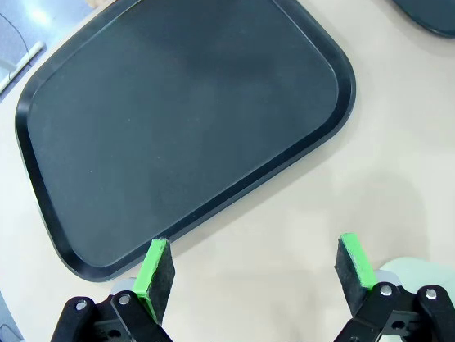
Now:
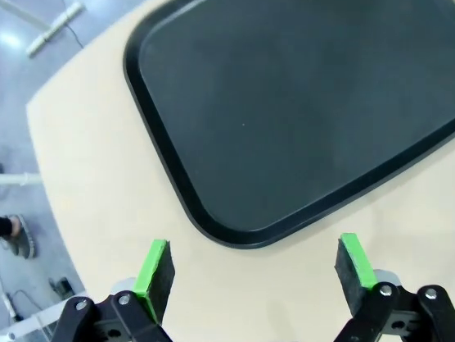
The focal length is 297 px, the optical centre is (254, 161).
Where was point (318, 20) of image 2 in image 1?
[155, 63]
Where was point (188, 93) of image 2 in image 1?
[57, 145]
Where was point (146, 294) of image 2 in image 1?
on the gripper
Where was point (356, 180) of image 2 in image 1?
[186, 217]
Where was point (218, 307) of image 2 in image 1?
hidden
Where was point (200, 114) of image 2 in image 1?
[65, 163]
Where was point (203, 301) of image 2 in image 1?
hidden
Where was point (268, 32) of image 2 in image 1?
[113, 82]
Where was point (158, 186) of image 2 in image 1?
[43, 226]
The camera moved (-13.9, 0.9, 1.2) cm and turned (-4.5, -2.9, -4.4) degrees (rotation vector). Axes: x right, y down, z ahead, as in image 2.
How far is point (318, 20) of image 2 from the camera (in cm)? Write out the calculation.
Same point in image 1: (155, 63)
Lens distortion: too large to triangulate
Depth ≈ 26.0 cm
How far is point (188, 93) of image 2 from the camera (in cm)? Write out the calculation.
Same point in image 1: (57, 145)
Lens distortion: too large to triangulate
Depth ≈ 27.6 cm
